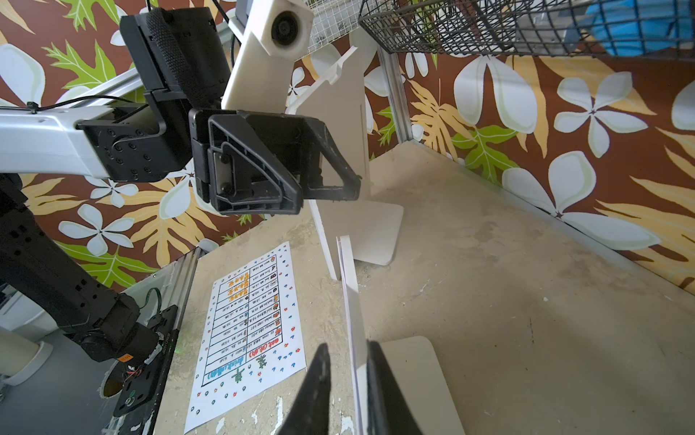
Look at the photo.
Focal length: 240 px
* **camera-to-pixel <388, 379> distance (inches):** 3.1
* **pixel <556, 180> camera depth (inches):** 15.1
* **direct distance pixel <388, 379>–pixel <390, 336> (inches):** 12.0
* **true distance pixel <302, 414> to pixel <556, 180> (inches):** 18.8
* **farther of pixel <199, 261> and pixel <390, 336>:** pixel <199, 261>
